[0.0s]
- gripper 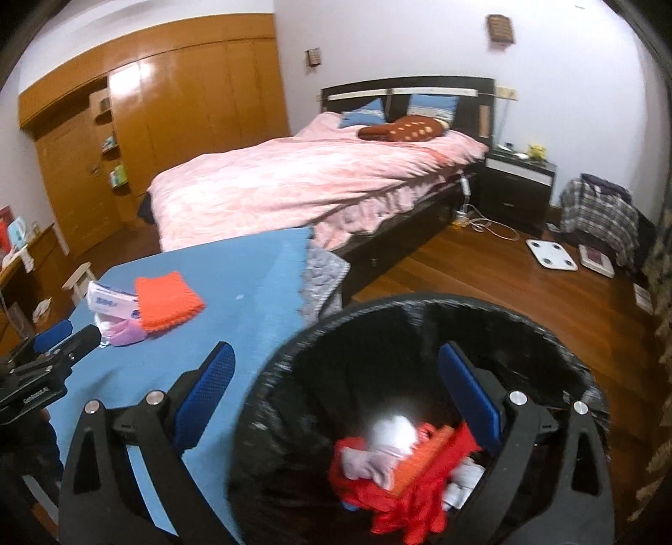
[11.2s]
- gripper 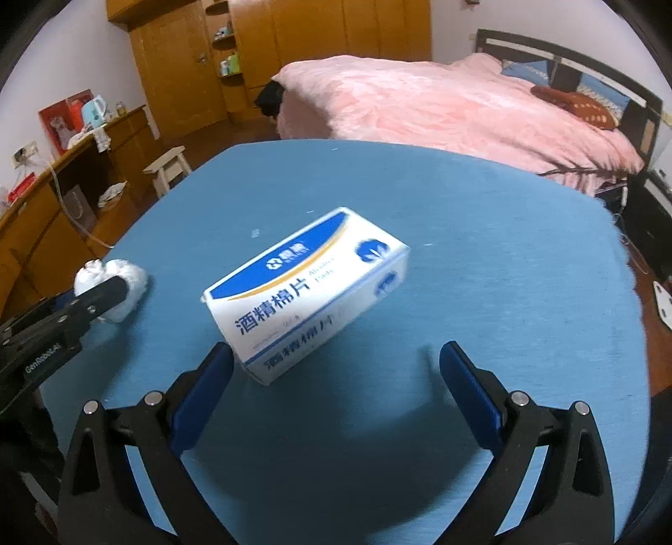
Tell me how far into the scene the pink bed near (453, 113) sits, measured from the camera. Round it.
approximately 16 inches

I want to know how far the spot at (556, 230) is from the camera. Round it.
approximately 7 inches

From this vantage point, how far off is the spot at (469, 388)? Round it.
approximately 3 inches

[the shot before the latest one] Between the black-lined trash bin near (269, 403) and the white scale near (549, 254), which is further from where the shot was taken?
the white scale

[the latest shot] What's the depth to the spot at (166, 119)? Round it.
approximately 91 inches

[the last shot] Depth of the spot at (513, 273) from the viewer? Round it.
approximately 6 inches

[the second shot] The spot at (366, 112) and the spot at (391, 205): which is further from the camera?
the spot at (366, 112)

